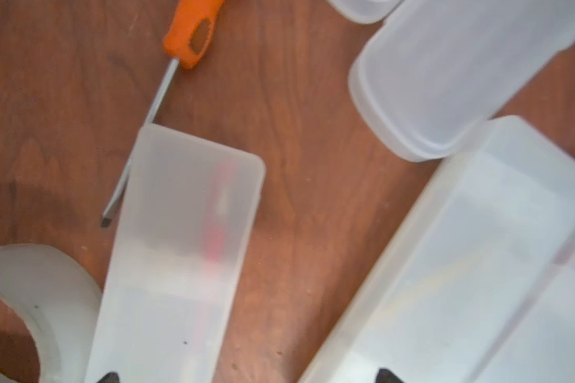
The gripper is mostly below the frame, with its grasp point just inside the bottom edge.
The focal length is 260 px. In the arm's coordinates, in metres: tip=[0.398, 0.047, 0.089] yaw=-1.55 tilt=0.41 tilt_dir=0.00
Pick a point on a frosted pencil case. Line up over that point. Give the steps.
Frosted pencil case: at (180, 249)
Spot straight below the gripper: (249, 306)
Gap right in the picture ≈ -0.038 m
Gap up in the picture ≈ 0.038 m
Picture right, in the arm's axes = (cos(yaw), sin(yaw)) = (cos(-1.55), sin(-1.55)) = (0.021, -1.000)
Picture up, in the arm's axes = (-sin(yaw), cos(yaw)) = (1.000, 0.021)
Move = gap right × picture right + gap up × picture up = -0.038 × (0.021, -1.000) + 0.038 × (1.000, 0.021) = (0.037, 0.039) m
New position = tip + move = (0.398, 0.047) + (0.037, 0.039) = (0.435, 0.086) m
Distance to move = √(0.037² + 0.039²) = 0.054 m
Already lined up (within 0.02 m)? 0.054 ≥ 0.02, so no
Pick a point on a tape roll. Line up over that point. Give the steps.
Tape roll: at (52, 280)
Spot straight below the gripper: (249, 306)
Gap right in the picture ≈ -0.111 m
Gap up in the picture ≈ 0.022 m
Picture right, in the arm's axes = (cos(yaw), sin(yaw)) = (cos(-1.55), sin(-1.55)) = (0.021, -1.000)
Picture up, in the arm's axes = (-sin(yaw), cos(yaw)) = (1.000, 0.021)
Move = gap right × picture right + gap up × picture up = -0.111 × (0.021, -1.000) + 0.022 × (1.000, 0.021) = (0.020, 0.111) m
New position = tip + move = (0.398, 0.047) + (0.020, 0.111) = (0.418, 0.158) m
Distance to move = √(0.020² + 0.111²) = 0.113 m
Already lined up (within 0.02 m)? 0.113 ≥ 0.02, so no
